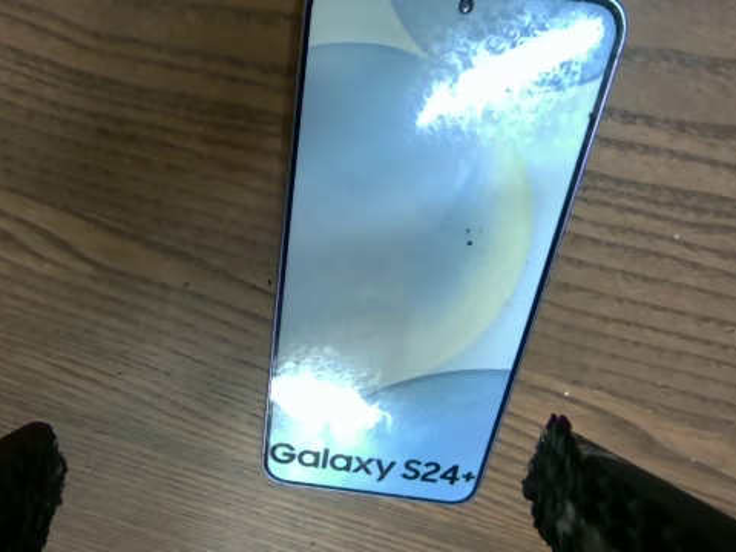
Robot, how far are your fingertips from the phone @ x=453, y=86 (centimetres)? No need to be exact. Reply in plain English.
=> The phone @ x=453, y=86 sits 9 centimetres from the gripper's fingertips.
